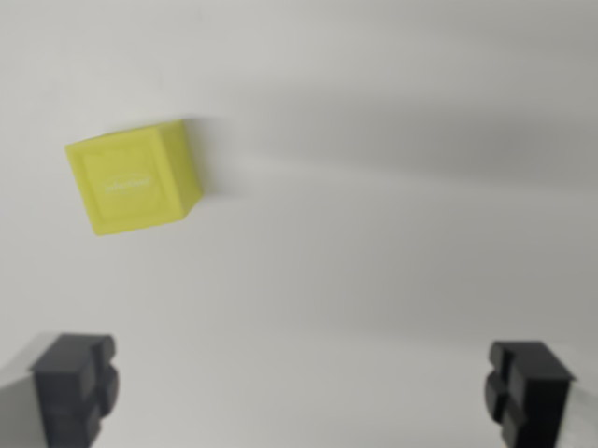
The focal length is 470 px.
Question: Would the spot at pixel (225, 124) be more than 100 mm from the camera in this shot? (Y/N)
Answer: Y

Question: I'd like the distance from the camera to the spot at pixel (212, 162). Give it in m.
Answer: 0.318 m

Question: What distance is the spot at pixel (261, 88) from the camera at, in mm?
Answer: 304 mm

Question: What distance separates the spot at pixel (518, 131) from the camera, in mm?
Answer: 312 mm

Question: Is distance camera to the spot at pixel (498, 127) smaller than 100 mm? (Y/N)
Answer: N

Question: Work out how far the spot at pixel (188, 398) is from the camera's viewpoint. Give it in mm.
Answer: 372 mm

